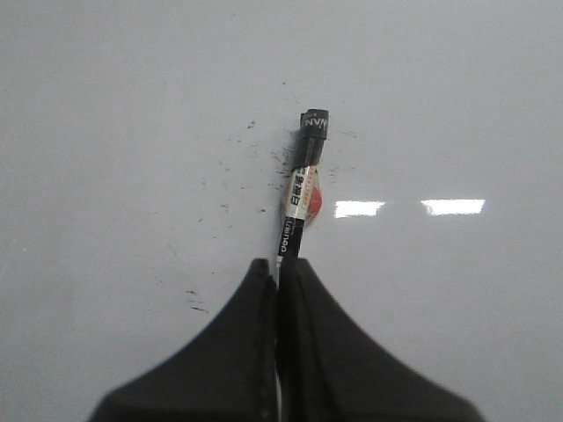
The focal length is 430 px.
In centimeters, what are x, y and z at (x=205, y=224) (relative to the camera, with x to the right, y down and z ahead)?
(-6.0, 2.6, 33.9)

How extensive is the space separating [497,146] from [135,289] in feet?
0.98

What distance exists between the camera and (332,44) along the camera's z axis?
1.129 ft

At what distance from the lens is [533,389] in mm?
307

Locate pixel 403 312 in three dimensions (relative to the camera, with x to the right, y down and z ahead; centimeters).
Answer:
(8.9, 8.9, 32.0)

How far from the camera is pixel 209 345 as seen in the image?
7.5 cm

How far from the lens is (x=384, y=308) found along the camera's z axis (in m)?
0.32

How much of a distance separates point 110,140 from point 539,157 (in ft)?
1.09

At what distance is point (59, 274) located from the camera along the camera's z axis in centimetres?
34.7

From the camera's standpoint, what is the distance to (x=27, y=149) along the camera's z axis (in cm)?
36.0

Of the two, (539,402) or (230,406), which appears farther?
(539,402)

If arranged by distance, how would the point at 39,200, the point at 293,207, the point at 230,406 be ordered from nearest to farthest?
the point at 230,406 < the point at 293,207 < the point at 39,200

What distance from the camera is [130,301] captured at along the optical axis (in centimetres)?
33.9

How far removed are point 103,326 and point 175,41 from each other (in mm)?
235

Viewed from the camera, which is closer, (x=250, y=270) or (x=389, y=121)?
(x=250, y=270)

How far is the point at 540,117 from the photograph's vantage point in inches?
12.84

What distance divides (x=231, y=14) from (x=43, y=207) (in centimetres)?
21.9

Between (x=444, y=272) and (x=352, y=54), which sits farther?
(x=352, y=54)

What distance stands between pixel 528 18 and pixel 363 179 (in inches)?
6.98

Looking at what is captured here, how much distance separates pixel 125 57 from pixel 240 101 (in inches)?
4.09

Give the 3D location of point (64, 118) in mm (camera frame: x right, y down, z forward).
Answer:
(-179, -60, 359)

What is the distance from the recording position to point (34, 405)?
0.34 metres

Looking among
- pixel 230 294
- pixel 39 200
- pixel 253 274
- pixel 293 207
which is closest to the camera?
pixel 253 274
